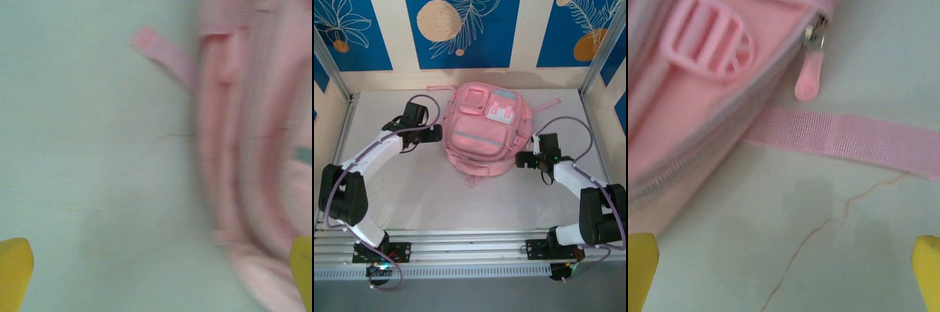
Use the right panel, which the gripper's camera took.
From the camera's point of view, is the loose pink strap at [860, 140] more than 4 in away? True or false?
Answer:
True
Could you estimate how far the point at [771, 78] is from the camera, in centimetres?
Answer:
12.1 cm
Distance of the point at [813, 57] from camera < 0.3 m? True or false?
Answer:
True
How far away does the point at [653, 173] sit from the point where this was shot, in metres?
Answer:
0.101 m
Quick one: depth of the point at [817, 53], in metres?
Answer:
0.131 m
